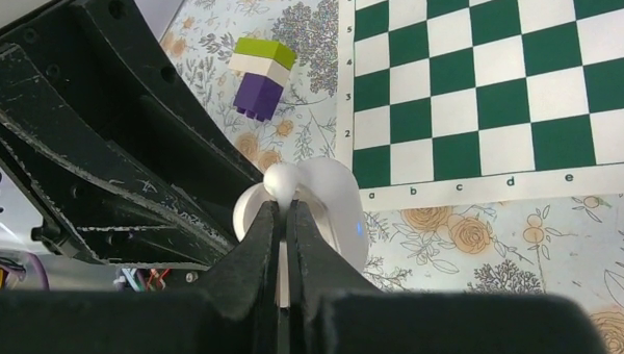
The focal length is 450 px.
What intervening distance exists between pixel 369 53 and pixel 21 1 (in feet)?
1.053

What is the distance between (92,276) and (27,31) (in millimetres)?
527

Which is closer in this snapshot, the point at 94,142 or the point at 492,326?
the point at 492,326

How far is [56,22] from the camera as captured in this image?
0.537 ft

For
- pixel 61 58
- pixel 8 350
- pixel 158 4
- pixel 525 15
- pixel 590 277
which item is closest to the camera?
pixel 8 350

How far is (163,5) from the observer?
69.6 centimetres

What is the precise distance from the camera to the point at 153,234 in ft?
0.621

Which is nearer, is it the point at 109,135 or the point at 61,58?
the point at 61,58

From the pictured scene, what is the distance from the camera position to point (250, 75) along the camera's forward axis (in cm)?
47.2

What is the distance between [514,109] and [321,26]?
22.1cm

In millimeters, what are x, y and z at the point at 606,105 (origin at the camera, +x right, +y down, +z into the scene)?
(201, -49, 315)

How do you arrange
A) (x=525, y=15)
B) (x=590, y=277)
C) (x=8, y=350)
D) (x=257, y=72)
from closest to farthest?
(x=8, y=350)
(x=590, y=277)
(x=525, y=15)
(x=257, y=72)

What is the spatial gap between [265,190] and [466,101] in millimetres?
261

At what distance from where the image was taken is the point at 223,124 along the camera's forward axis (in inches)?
20.71

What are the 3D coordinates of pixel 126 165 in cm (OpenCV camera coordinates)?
(-6.8, -0.4, 16.1)

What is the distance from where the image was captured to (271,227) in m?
0.119

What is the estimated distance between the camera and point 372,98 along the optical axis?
16.50 inches

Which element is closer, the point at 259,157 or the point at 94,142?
the point at 94,142

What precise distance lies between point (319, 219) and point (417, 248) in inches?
8.78

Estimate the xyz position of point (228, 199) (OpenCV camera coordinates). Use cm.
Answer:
(-3.7, 1.0, 19.8)

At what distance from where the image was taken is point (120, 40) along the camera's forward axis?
6.77 inches

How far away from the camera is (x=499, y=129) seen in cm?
35.1

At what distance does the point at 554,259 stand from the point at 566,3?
192mm
